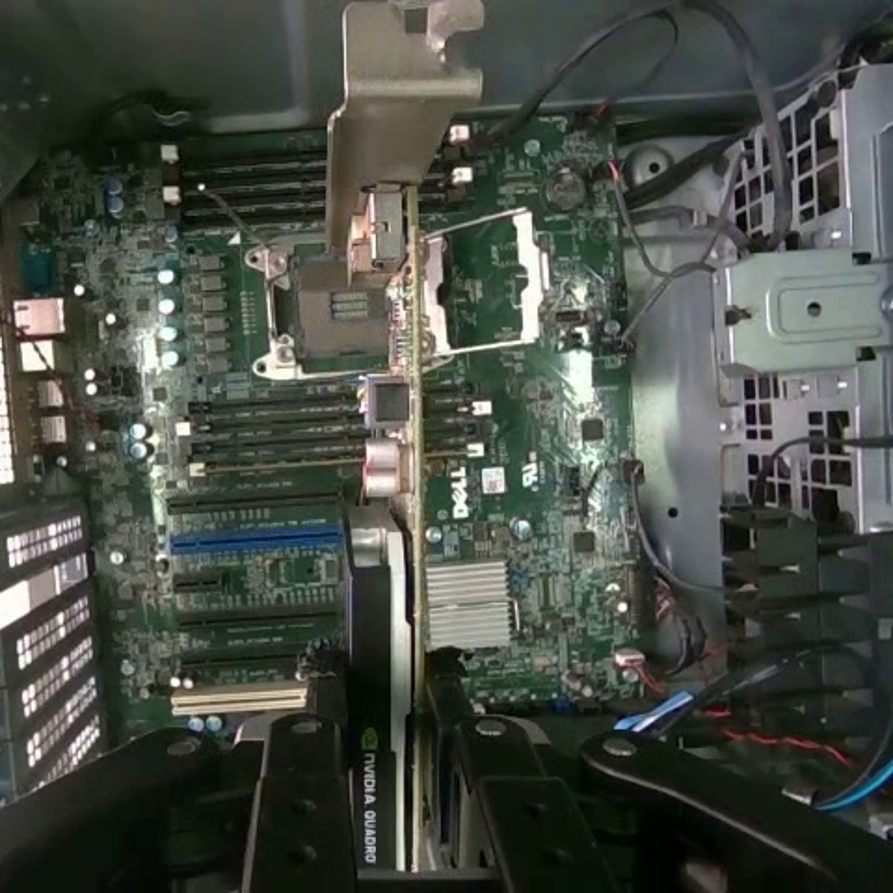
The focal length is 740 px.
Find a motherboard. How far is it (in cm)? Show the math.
Location: (224, 391)
Edges: (42, 446), (628, 409)
Apparent size = √((628 − 42)² + (446 − 409)²) = 587 px
Actual size ≈ 30.1 cm
Depth = focal length × actual size / apparent size = 740 × 30.1 / 587 = 37.9 cm
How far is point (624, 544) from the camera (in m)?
0.383
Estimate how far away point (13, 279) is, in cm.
35.2
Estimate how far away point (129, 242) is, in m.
0.375
